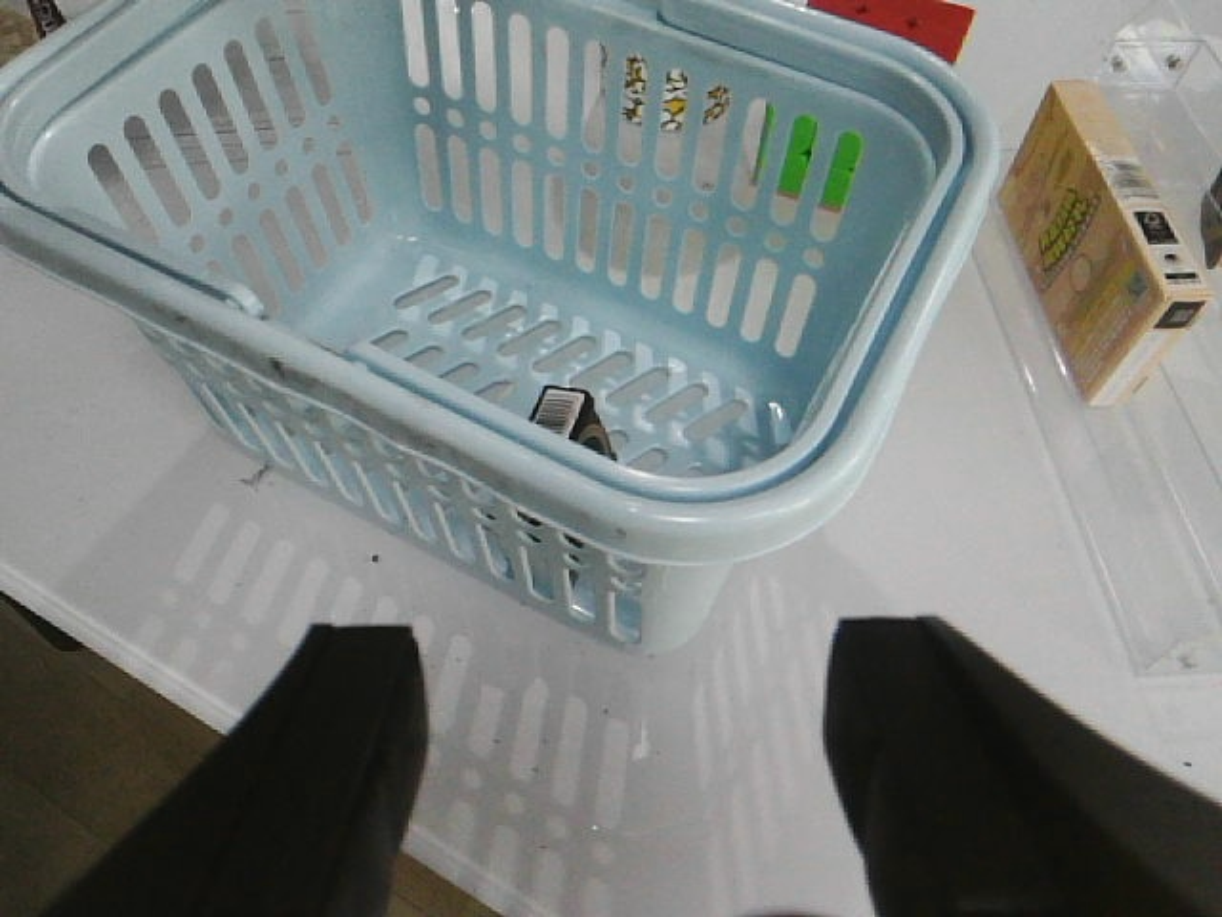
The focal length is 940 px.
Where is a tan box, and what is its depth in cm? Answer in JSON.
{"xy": [1104, 239], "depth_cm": 46.2}
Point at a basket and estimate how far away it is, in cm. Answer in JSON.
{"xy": [839, 440], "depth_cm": 25.3}
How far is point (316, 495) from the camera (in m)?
0.449
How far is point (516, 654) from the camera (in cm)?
41.0
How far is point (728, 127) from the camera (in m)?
0.390
